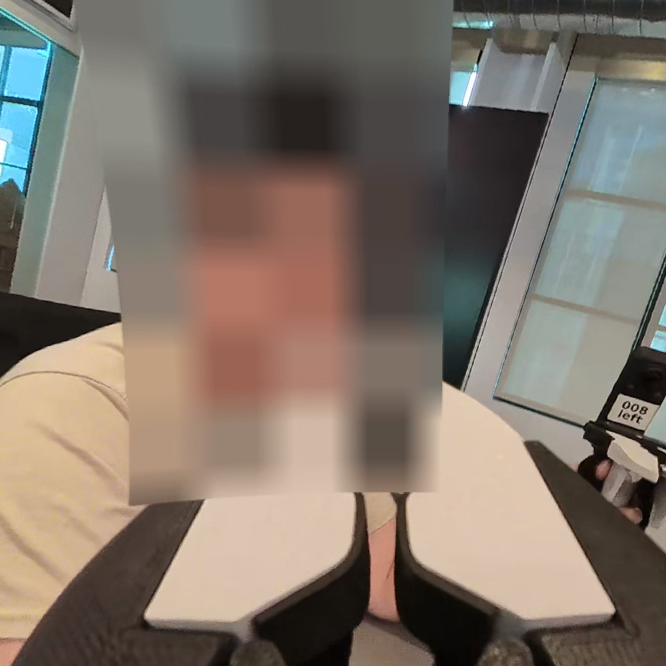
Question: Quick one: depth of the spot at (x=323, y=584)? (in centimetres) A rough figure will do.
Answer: Approx. 7 cm

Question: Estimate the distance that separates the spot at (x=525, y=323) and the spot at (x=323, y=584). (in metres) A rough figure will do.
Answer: Approx. 3.24 m

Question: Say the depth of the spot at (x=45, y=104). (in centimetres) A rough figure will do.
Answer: Approx. 443 cm

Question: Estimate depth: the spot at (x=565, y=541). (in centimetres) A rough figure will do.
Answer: Approx. 7 cm

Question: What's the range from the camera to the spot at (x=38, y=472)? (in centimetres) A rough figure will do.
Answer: Approx. 31 cm

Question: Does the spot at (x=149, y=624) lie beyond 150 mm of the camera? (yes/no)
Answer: No

